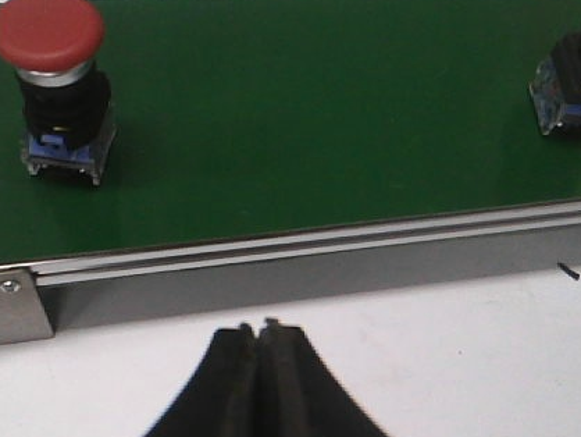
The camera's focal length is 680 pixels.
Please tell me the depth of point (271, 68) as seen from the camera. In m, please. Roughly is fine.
0.34 metres
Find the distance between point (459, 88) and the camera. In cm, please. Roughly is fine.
35 centimetres
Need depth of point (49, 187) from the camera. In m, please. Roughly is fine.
0.29 metres
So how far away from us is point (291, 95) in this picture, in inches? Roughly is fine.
13 inches
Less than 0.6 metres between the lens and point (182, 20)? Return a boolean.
True
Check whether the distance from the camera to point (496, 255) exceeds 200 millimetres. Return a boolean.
True
